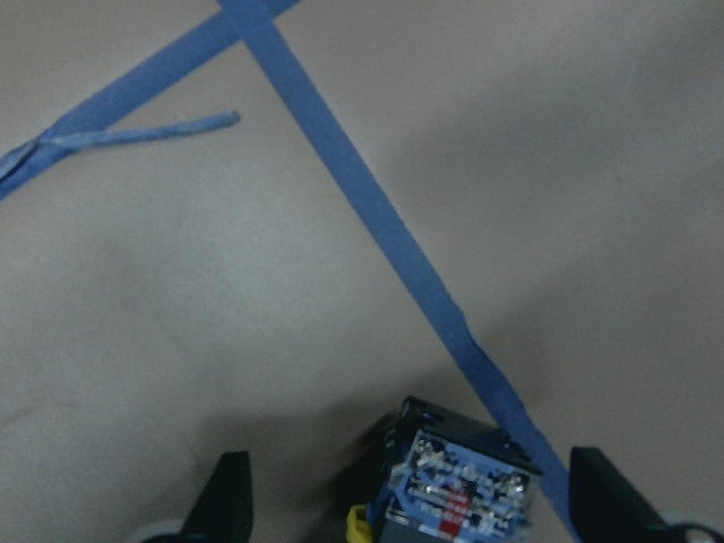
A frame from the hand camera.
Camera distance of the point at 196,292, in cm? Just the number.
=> 15.4
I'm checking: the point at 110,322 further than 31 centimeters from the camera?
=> No.
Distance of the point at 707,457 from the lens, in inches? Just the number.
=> 6.4
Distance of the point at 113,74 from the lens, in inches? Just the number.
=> 5.9
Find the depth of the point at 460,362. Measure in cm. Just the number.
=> 15.8
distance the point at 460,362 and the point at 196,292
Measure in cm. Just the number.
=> 8.1
